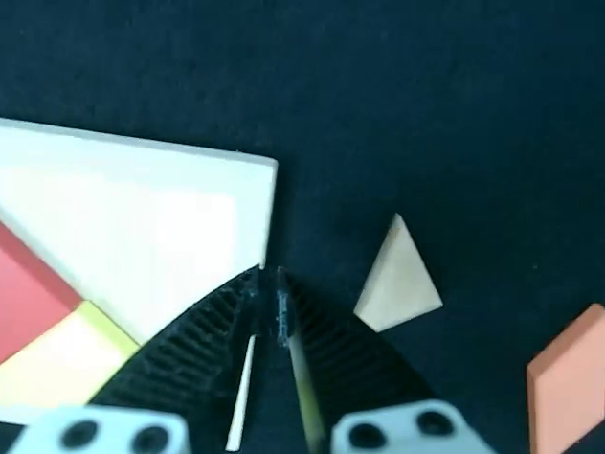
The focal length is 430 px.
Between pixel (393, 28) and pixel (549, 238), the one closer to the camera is pixel (393, 28).
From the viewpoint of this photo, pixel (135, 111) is 0.131m away.
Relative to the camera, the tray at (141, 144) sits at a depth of 0.134m.
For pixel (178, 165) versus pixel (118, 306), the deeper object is pixel (118, 306).
